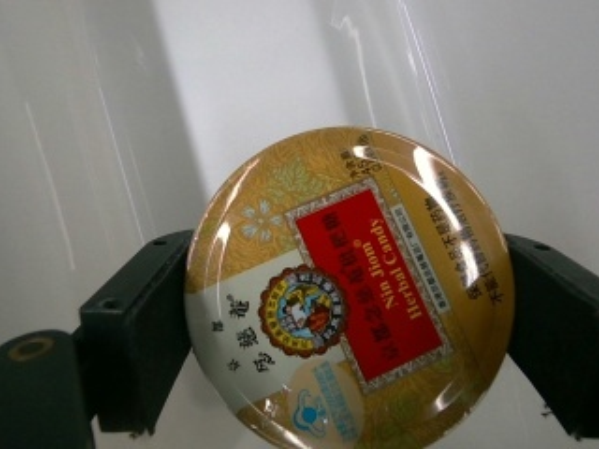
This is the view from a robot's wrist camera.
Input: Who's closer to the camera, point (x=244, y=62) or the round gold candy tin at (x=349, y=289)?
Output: round gold candy tin at (x=349, y=289)
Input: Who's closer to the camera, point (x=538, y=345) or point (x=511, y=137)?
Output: point (x=538, y=345)
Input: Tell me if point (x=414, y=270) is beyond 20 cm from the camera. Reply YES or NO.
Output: NO
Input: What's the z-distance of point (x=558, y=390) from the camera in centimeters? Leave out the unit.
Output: 7.3
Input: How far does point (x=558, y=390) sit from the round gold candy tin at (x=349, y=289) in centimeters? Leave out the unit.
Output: 4.2
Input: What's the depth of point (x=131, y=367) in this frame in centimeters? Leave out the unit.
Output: 6.6
